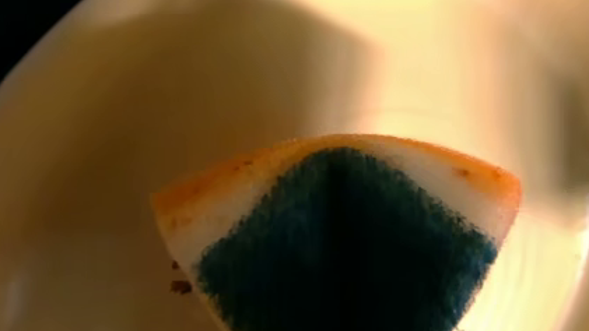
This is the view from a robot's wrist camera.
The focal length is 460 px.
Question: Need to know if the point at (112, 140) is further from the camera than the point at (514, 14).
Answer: No

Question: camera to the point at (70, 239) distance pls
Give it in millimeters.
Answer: 83mm

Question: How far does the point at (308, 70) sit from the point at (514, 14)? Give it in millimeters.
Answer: 58mm

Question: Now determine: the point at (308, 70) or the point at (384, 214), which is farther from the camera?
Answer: The point at (308, 70)

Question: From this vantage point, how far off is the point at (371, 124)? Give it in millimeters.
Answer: 111mm

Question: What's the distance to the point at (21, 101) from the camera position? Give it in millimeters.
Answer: 67mm

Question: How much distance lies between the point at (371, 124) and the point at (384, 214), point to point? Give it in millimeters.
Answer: 54mm

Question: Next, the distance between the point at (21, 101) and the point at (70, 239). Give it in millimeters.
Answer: 27mm

